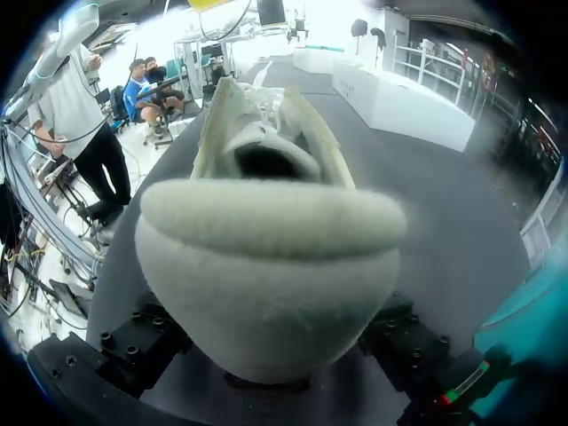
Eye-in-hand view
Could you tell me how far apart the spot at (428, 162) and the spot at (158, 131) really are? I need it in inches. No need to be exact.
108 inches
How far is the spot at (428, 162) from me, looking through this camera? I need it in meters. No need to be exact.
0.23 meters
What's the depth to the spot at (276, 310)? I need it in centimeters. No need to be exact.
4 centimeters
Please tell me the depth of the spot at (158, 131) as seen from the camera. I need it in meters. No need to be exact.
1.97 meters
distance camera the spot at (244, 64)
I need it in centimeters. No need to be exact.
286 centimeters
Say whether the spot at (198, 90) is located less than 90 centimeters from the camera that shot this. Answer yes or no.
no
